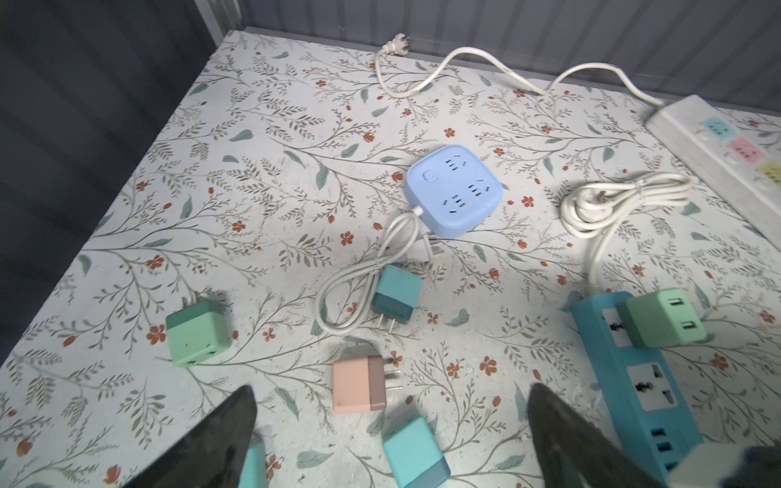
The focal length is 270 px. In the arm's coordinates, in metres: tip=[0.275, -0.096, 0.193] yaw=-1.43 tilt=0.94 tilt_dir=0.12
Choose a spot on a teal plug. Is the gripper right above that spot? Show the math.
Teal plug: pixel (395, 294)
Spot straight below the gripper: (381, 397)
Gap right in the picture: about 0.013 m
Gap up in the picture: about 0.085 m
Picture right, in the arm's axes = (cos(yaw), sin(yaw)) = (cos(-1.43), sin(-1.43)) = (0.140, -0.990)
Picture up, in the arm's axes = (-sin(yaw), cos(yaw)) = (0.990, 0.140)
Move = gap right * picture right + gap up * picture up = 0.013 * (0.140, -0.990) + 0.085 * (0.990, 0.140) = (0.086, -0.001) m
New position = tip + move = (0.275, -0.096) + (0.086, -0.001) = (0.361, -0.097) m
Length of the move = sqrt(0.086^2 + (-0.001)^2) = 0.086 m
Lined up (within 0.02 m)? 0.086 >= 0.02, so no
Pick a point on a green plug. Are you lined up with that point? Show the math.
Green plug: pixel (197, 334)
Spot straight below the gripper: (381, 397)
Gap right in the picture: about -0.168 m
Gap up in the picture: about 0.048 m
Picture right, in the arm's axes = (cos(yaw), sin(yaw)) = (cos(-1.43), sin(-1.43)) = (0.140, -0.990)
Picture up, in the arm's axes = (-sin(yaw), cos(yaw)) = (0.990, 0.140)
Move = gap right * picture right + gap up * picture up = -0.168 * (0.140, -0.990) + 0.048 * (0.990, 0.140) = (0.024, 0.173) m
New position = tip + move = (0.275, -0.096) + (0.024, 0.173) = (0.299, 0.077) m
Length of the move = sqrt(0.024^2 + 0.173^2) = 0.175 m
Lined up (within 0.02 m)? 0.175 >= 0.02, so no
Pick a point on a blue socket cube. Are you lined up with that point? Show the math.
Blue socket cube: pixel (454, 190)
Spot straight below the gripper: (381, 397)
Gap right in the picture: about 0.083 m
Gap up in the picture: about 0.200 m
Picture right, in the arm's axes = (cos(yaw), sin(yaw)) = (cos(-1.43), sin(-1.43)) = (0.140, -0.990)
Picture up, in the arm's axes = (-sin(yaw), cos(yaw)) = (0.990, 0.140)
Move = gap right * picture right + gap up * picture up = 0.083 * (0.140, -0.990) + 0.200 * (0.990, 0.140) = (0.210, -0.054) m
New position = tip + move = (0.275, -0.096) + (0.210, -0.054) = (0.485, -0.150) m
Length of the move = sqrt(0.210^2 + (-0.054)^2) = 0.217 m
Lined up (within 0.02 m)? 0.217 >= 0.02, so no
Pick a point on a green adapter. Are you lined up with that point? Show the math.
Green adapter: pixel (663, 316)
Spot straight below the gripper: (381, 397)
Gap right in the picture: about 0.233 m
Gap up in the picture: about 0.055 m
Picture right, in the arm's axes = (cos(yaw), sin(yaw)) = (cos(-1.43), sin(-1.43)) = (0.140, -0.990)
Picture up, in the arm's axes = (-sin(yaw), cos(yaw)) = (0.990, 0.140)
Move = gap right * picture right + gap up * picture up = 0.233 * (0.140, -0.990) + 0.055 * (0.990, 0.140) = (0.087, -0.223) m
New position = tip + move = (0.275, -0.096) + (0.087, -0.223) = (0.362, -0.319) m
Length of the move = sqrt(0.087^2 + (-0.223)^2) = 0.239 m
Lined up (within 0.02 m)? 0.239 >= 0.02, so no
